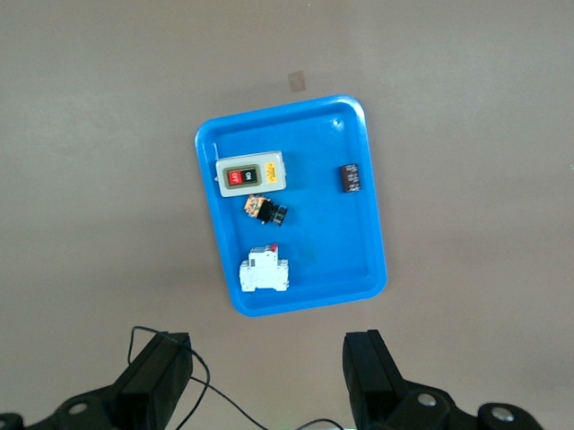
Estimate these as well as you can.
Q1. How far is the blue tray at (314, 252) from where the picture was taken? In m, please.
A1. approximately 0.597 meters

Q2. Tell me the distance between the camera and the surface at (388, 334). In m, please.
A2. approximately 0.627 meters

Q3. Is the separation between the surface at (469, 141) and the camera under 1 meter?
A3. yep

